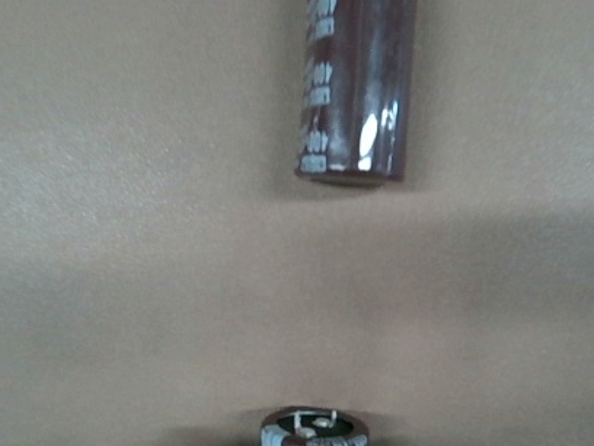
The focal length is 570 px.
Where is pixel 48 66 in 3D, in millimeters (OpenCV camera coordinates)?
(-73, -45, 173)

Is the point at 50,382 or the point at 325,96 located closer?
the point at 325,96

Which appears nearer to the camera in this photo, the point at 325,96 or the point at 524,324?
the point at 325,96

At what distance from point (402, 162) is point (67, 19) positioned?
0.107 meters

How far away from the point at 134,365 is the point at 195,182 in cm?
5.8

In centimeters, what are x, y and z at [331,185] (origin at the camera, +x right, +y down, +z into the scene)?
(1.0, -1.1, 16.7)

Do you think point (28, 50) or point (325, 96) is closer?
point (325, 96)

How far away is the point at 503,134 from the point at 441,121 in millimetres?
18

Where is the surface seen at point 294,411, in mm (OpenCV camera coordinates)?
(-1, 55, 160)

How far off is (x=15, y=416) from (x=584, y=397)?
0.174 meters

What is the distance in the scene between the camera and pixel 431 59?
166 mm

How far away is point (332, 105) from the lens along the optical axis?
139 millimetres

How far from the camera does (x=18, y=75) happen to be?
17.3 centimetres

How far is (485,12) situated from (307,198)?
73 mm

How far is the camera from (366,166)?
139 millimetres

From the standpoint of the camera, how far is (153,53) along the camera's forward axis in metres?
0.171

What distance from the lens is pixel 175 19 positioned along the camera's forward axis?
17.0 centimetres

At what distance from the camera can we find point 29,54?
173 mm

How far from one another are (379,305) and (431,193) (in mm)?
36

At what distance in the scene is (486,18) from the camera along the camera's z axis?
6.48 inches

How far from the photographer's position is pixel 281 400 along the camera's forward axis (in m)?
0.167
